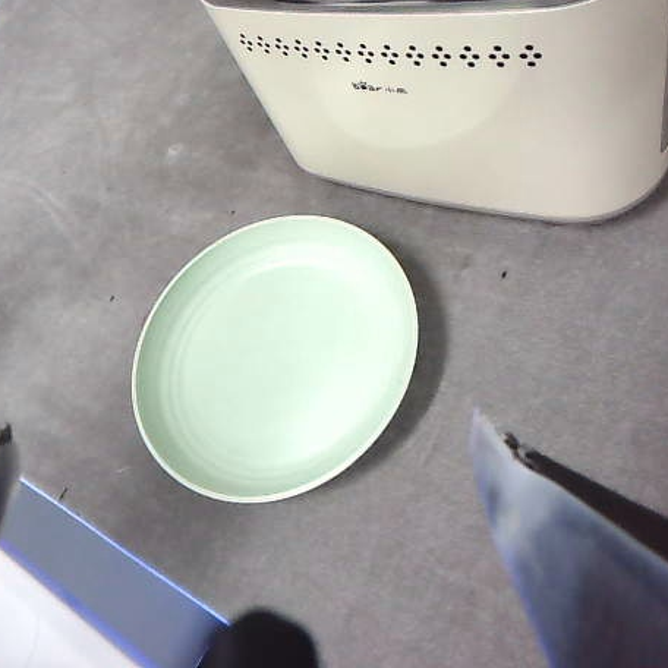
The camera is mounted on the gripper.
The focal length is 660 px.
Which side of the toaster would you tap to send it away from the middle of the picture, left or right? Answer: Left
If the camera swivels sideways, in which direction, right or left, does the toaster get centred before it is lost? Answer: Right
